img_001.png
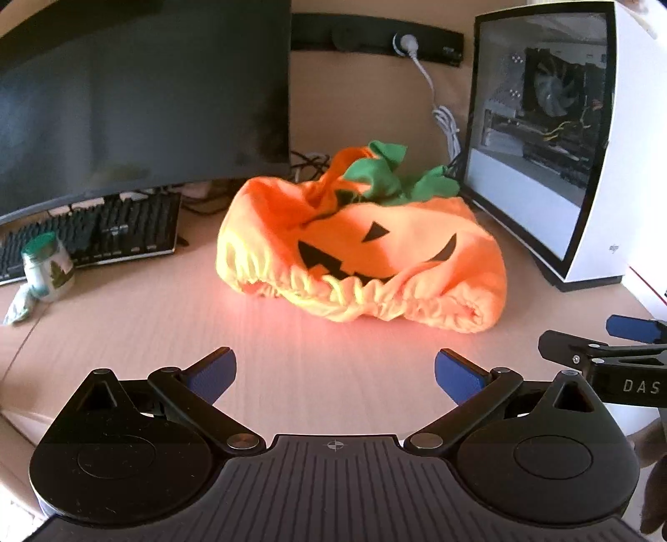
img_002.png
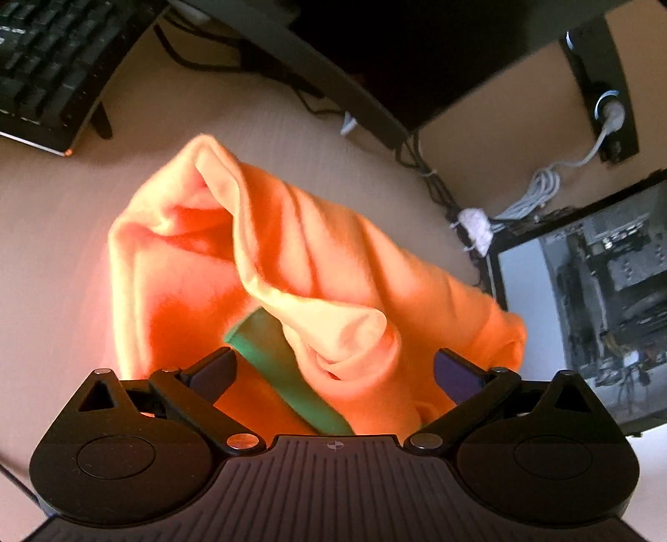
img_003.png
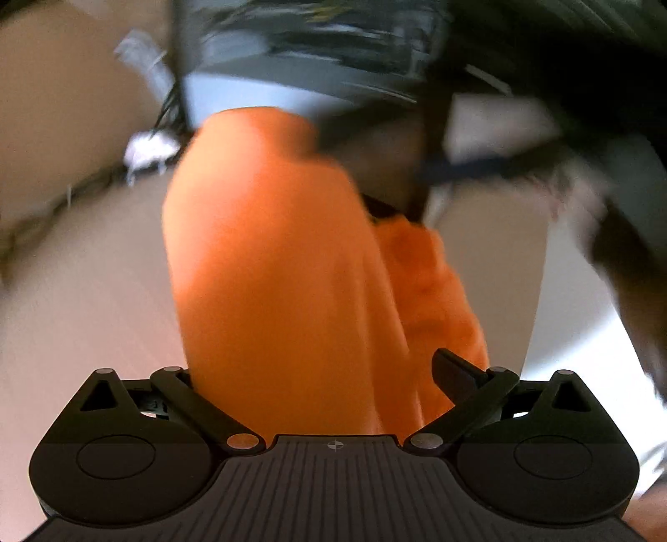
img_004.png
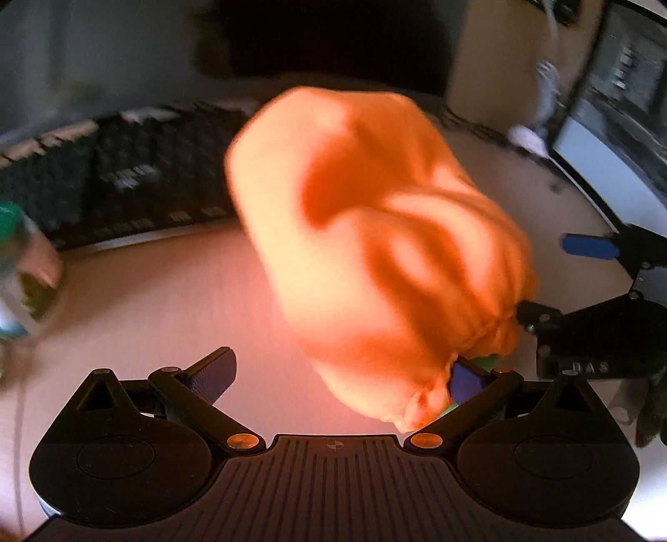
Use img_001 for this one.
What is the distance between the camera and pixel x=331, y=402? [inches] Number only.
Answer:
9.3
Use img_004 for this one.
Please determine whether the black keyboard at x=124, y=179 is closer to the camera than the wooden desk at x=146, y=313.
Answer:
No
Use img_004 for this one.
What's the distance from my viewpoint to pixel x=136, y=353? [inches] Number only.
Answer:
6.4
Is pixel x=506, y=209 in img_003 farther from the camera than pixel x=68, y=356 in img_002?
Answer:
Yes
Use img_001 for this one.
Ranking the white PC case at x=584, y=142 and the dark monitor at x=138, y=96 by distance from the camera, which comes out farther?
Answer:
dark monitor
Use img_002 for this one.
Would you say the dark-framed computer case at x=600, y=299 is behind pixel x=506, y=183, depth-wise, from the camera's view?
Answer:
No
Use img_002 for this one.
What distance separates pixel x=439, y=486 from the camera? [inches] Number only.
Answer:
1.9
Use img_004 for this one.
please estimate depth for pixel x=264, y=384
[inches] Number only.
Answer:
6.7
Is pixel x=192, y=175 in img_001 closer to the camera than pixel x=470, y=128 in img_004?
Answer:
Yes
